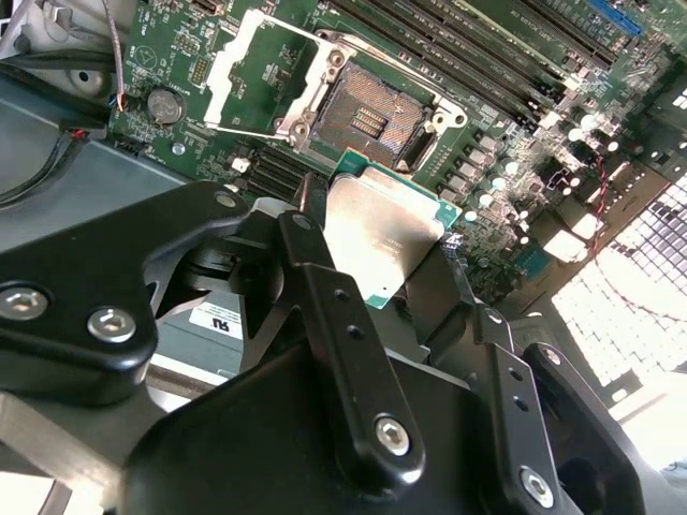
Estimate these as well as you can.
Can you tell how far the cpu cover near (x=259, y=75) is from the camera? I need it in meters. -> The depth is 0.247 meters.
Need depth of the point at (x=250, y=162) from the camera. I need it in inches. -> It's about 10.5 inches away.
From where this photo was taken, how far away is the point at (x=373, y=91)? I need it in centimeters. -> Looks like 24.8 centimeters.
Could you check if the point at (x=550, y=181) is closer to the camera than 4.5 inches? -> no
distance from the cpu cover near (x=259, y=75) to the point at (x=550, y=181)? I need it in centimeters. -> The distance is about 19.1 centimeters.
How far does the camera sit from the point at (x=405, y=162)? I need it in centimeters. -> 27.4 centimeters, roughly.
